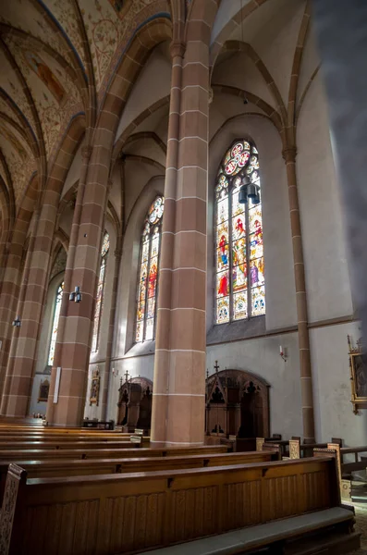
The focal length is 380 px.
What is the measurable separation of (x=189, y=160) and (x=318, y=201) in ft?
14.5

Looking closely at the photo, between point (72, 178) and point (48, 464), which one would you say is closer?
point (48, 464)

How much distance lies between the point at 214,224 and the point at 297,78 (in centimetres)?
519

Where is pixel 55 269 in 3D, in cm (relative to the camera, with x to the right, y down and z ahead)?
(-804, -49, 2395)

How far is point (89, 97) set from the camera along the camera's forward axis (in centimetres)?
1202

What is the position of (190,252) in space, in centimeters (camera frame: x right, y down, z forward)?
(13, -44, 664)

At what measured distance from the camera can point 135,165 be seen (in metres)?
17.1

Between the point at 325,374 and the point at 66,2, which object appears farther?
the point at 66,2

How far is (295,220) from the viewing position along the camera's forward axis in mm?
10305

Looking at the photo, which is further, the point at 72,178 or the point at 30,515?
the point at 72,178

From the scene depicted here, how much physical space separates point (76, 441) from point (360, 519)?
3854 millimetres

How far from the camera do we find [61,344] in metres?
9.74

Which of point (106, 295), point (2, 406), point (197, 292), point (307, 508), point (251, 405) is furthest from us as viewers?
point (106, 295)

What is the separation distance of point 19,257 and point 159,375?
1371cm

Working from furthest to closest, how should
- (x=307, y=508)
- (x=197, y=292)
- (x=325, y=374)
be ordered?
(x=325, y=374) → (x=197, y=292) → (x=307, y=508)

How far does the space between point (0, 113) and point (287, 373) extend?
14.7 m

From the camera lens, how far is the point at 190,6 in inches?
328

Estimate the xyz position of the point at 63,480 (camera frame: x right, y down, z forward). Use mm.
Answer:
(-770, 1301, 2455)

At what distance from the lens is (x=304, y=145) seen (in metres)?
10.8

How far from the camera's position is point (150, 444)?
5902mm

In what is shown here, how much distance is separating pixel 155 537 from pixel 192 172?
5.80m

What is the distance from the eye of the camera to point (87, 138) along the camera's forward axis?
11805 mm

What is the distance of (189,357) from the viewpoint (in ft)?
20.2
